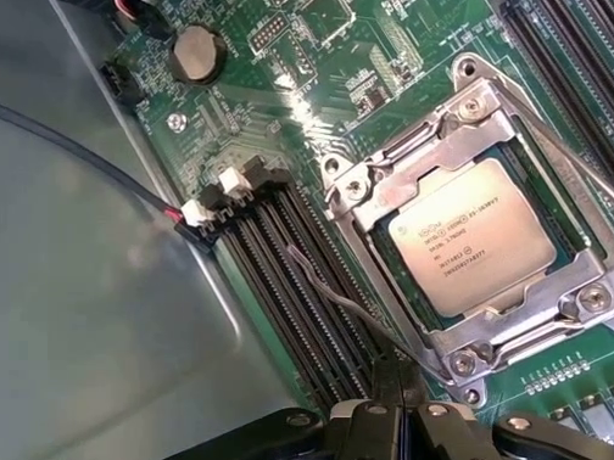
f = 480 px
Q: Please work out how wide the cpu is.
A: ~0.043 m.
Q: What's the camera depth reading for the coin battery?
A: ~0.180 m.
Q: Work out how far the metal-framed socket is from the camera's viewpoint.
A: ~0.142 m.
